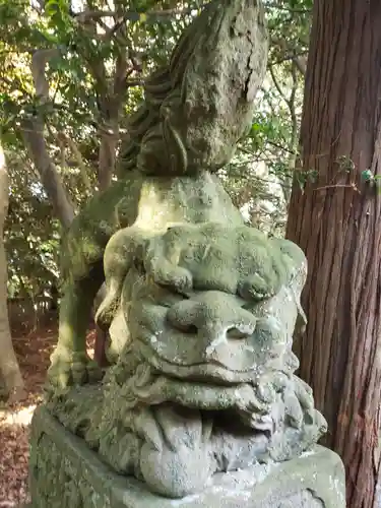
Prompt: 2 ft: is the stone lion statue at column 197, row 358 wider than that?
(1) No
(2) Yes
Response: 1

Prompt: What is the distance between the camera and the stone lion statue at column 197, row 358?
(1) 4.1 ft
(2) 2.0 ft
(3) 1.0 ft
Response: 1

